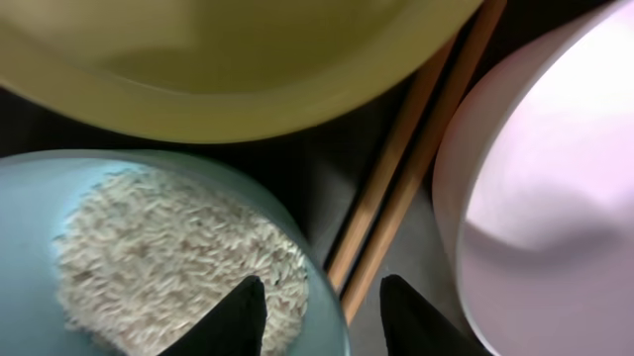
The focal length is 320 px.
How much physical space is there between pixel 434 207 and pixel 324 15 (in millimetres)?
76

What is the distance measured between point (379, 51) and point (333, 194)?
54mm

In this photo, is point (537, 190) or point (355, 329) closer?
point (537, 190)

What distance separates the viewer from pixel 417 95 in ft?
0.36

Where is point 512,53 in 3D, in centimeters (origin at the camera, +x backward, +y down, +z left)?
(-10.8, -4.2, -6.5)

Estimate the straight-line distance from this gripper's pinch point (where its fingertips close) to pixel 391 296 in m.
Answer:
0.02

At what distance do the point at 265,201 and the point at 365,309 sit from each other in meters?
0.07

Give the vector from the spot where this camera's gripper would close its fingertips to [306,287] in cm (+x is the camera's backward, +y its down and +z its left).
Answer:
(-3.3, 0.9, 0.4)

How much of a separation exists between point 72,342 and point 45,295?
2.3 centimetres

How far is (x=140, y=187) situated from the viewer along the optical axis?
0.383 feet

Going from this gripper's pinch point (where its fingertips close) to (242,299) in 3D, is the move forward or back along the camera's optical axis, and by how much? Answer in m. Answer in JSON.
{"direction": "back", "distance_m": 0.020}

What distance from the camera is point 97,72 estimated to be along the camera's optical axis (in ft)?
0.32

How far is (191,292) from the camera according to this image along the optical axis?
0.13 metres

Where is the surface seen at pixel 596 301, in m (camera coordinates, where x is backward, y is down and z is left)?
(-0.113, 0.043, -0.098)

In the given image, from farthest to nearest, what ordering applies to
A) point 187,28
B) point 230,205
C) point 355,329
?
point 355,329, point 230,205, point 187,28

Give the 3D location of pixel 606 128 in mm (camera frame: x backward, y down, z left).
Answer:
(-114, -18, -103)

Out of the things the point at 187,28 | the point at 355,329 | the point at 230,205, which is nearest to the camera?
the point at 187,28

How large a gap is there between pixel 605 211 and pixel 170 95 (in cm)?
16.5

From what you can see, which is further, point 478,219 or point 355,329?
point 355,329

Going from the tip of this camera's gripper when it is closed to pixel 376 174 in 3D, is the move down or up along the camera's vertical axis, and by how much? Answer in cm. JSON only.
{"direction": "up", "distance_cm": 3.5}

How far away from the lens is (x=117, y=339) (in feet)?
0.43

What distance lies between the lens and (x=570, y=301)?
0.375 feet

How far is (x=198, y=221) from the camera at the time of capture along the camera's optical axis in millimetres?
123

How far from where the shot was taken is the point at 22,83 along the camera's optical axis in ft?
0.27

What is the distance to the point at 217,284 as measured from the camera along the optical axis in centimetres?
12.5
